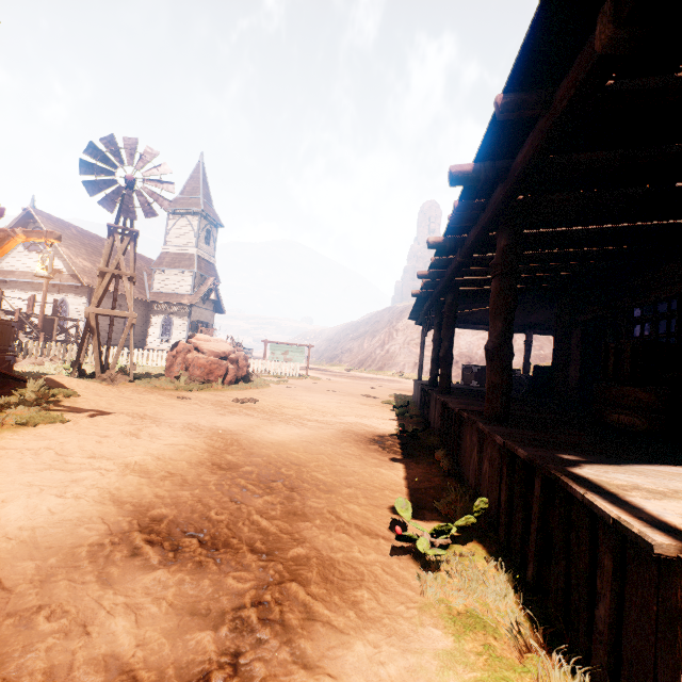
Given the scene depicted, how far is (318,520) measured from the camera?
10.6 feet

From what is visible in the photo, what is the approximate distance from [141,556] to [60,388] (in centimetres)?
727

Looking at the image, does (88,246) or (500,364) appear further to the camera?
(88,246)

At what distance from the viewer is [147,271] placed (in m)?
33.6

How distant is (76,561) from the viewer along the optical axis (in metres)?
2.36

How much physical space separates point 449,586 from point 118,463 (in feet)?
13.0

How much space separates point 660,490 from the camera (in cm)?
196

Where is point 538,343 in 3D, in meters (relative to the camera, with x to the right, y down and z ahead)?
(26.41, 0.36, 45.56)

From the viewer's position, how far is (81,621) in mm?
1868

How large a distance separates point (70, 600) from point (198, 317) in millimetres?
31261

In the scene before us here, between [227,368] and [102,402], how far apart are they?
5645 millimetres

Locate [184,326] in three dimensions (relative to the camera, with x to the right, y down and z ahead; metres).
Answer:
(-13.52, -1.25, 29.53)

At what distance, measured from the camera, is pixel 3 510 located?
288 centimetres

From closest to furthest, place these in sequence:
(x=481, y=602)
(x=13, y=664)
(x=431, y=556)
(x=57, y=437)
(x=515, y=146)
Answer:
(x=13, y=664), (x=481, y=602), (x=431, y=556), (x=515, y=146), (x=57, y=437)

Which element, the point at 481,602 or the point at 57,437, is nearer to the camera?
the point at 481,602

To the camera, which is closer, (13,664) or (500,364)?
(13,664)

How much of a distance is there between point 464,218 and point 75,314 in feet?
93.4

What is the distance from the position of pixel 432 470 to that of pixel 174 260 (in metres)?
31.1

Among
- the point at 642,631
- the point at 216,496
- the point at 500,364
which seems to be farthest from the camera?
the point at 500,364

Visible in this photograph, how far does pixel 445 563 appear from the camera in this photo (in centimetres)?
271

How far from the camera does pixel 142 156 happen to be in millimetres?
11922

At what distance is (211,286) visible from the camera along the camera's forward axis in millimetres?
31281

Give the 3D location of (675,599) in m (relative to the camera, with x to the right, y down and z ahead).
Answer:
(1.29, 1.00, 1.31)
